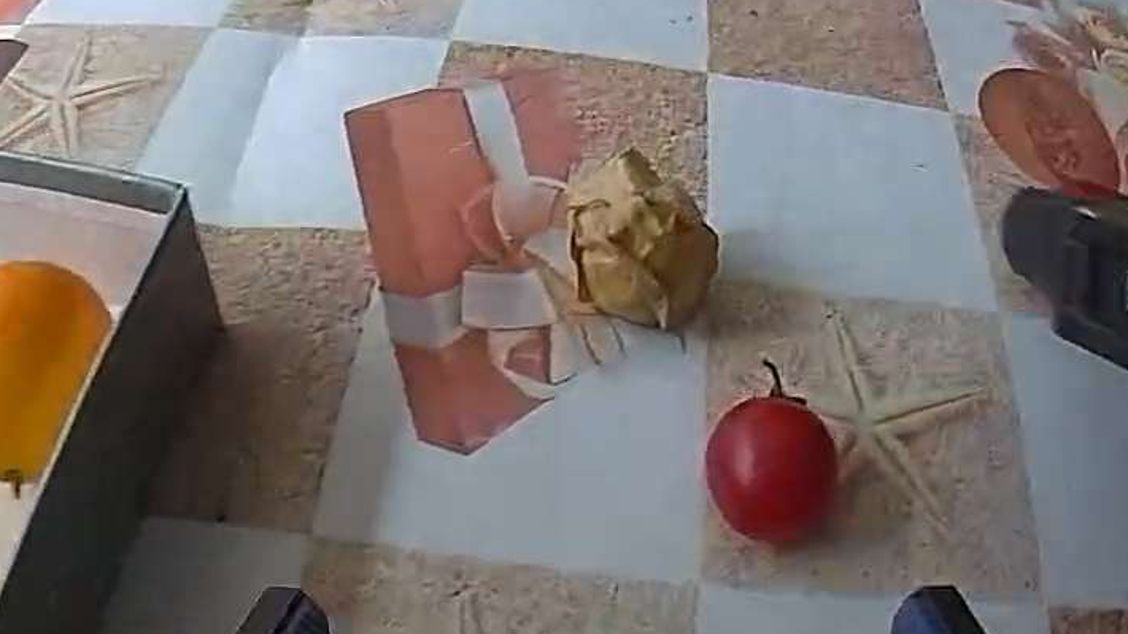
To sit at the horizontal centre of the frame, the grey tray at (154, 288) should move right.
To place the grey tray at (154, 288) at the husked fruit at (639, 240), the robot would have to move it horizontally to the right in the image.
